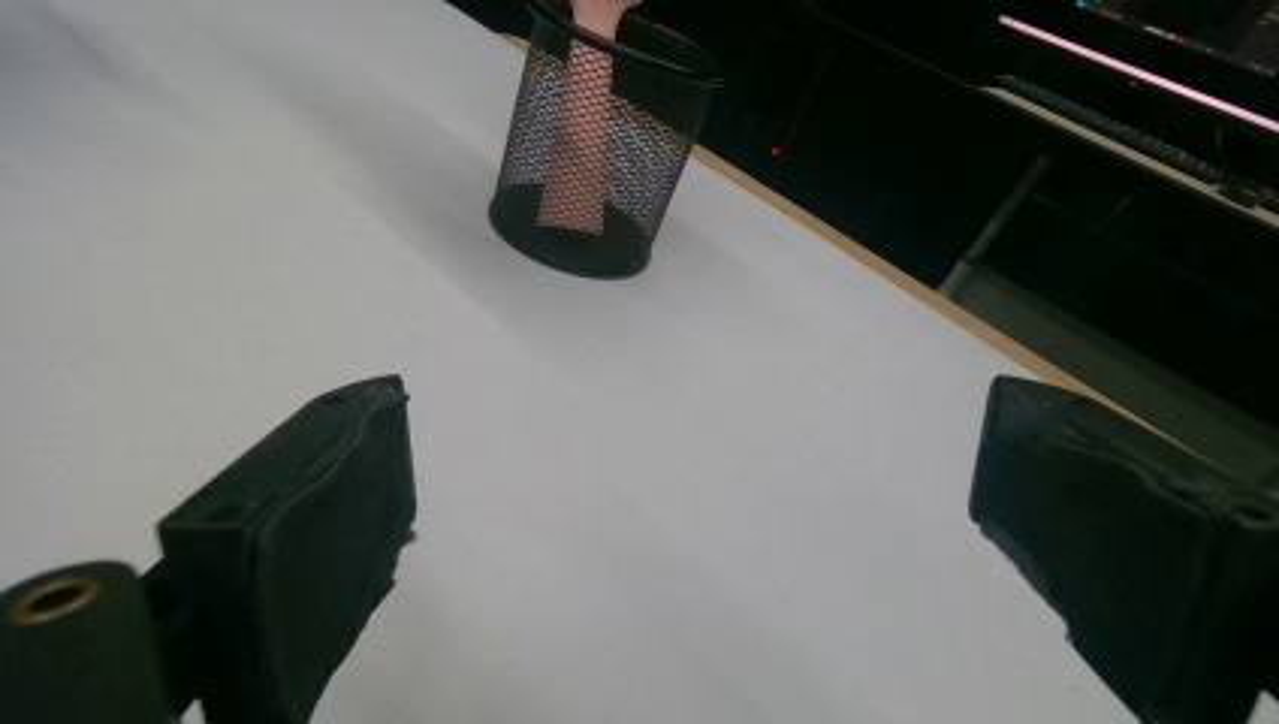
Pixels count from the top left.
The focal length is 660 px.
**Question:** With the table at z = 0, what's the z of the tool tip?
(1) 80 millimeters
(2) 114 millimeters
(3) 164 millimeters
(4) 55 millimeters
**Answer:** 1

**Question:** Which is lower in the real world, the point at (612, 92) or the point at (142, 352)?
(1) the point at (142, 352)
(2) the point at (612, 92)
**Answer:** 1

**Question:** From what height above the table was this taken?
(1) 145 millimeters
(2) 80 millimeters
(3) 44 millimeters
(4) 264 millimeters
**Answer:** 1

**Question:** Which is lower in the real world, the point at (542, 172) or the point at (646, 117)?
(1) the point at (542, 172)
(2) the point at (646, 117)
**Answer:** 1

